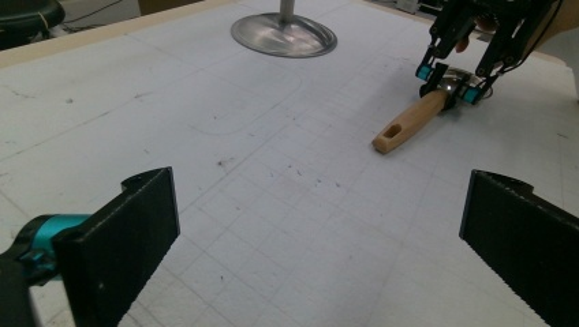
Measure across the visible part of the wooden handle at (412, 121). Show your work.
Real span ~ 2.0 cm
Endpoints: (404, 112), (418, 129)
Span in the image = sqrt((418 - 404)**2 + (129 - 112)**2) = 22 px
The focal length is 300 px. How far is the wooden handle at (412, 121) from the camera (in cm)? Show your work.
Distance from the camera = focal length * real span / span in the image = 300 * 2.0 / 22 = 27.3 cm
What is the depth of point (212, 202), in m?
0.20
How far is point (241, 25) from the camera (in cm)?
41.8
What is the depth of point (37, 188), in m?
0.19
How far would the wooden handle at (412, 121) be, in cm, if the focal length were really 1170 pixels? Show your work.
Distance from the camera = focal length * real span / span in the image = 1170 * 2.0 / 22 = 106.4 cm
